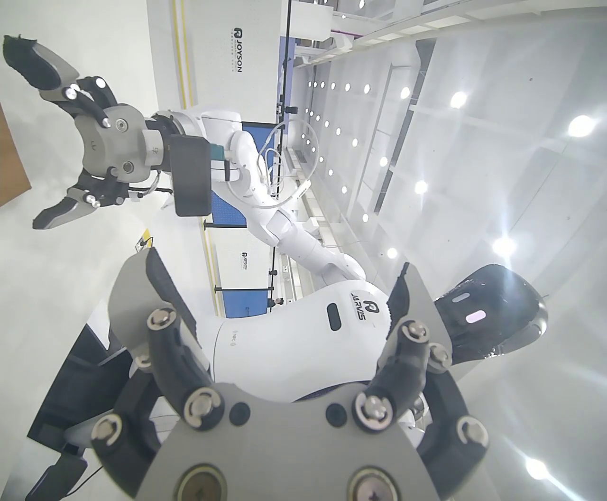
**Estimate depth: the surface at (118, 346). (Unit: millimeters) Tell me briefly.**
Estimated at 808 mm.

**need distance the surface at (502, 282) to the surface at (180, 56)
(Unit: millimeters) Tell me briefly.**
Approximately 3263 mm.

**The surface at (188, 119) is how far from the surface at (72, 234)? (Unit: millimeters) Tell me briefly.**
About 254 mm apart.

